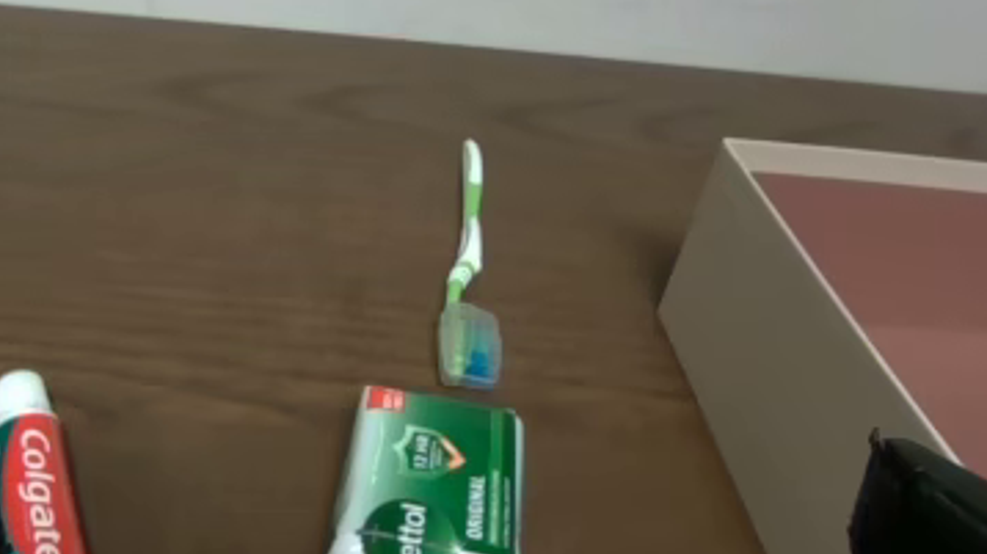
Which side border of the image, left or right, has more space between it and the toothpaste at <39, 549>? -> Right
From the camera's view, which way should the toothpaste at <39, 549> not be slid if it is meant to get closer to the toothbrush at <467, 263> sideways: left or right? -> Left
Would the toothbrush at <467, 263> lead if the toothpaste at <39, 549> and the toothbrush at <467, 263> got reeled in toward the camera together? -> No
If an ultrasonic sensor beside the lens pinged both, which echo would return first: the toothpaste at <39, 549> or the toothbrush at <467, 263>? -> The toothpaste
